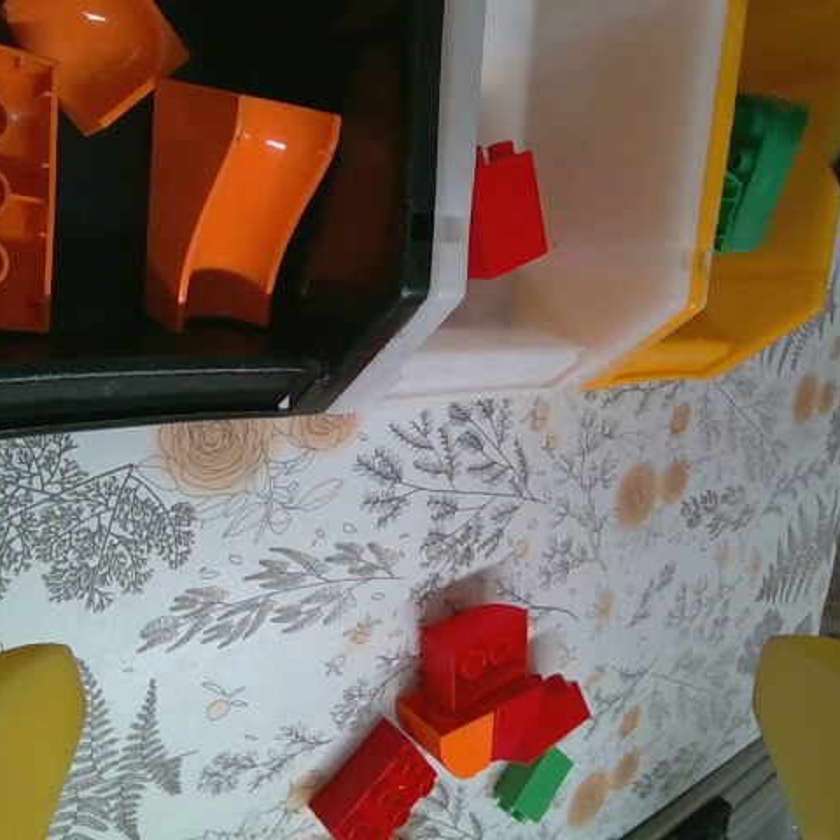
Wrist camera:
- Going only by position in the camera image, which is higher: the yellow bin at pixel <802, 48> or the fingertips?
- the yellow bin at pixel <802, 48>
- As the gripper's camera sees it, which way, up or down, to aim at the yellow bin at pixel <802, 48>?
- up
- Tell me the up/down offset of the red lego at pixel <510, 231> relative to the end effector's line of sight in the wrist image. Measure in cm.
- 2.6 cm up
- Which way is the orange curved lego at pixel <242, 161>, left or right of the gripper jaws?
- left
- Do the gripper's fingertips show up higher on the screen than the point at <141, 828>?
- yes
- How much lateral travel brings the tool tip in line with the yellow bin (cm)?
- 17.5 cm to the right
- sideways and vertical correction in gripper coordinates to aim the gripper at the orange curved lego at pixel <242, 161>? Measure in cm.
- 4.2 cm to the left; 5.6 cm up
